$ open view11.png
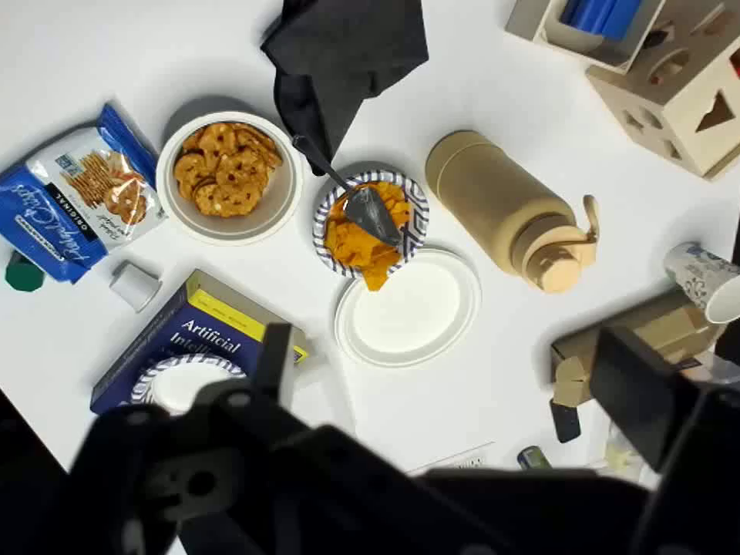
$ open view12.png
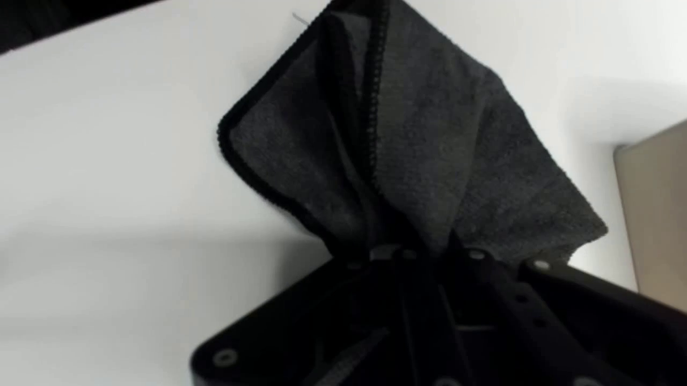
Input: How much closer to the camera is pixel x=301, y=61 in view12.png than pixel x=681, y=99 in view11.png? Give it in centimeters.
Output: 43.6
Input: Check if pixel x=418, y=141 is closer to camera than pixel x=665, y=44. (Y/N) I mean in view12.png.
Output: Y.
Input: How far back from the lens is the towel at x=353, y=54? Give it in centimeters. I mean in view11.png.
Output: 59.6
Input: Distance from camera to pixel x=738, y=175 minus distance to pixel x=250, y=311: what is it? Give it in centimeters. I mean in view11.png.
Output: 15.5
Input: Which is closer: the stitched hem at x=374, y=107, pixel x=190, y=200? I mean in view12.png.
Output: stitched hem at x=374, y=107
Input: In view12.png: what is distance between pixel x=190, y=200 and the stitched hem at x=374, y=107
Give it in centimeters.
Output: 9.5
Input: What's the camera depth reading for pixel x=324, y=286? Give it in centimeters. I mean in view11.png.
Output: 75.4
